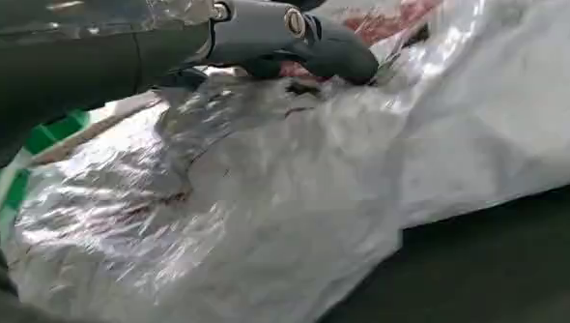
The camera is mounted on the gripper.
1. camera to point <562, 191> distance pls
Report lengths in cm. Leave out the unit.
14.3
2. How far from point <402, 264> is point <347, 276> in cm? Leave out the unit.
1.9
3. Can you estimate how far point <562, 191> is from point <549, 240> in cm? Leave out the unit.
2.2
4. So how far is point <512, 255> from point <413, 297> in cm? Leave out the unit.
3.3
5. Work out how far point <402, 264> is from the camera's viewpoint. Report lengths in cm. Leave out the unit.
14.0
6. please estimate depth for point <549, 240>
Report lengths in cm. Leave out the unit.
13.0
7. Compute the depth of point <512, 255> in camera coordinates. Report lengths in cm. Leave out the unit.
13.0
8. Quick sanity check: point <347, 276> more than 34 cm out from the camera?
no
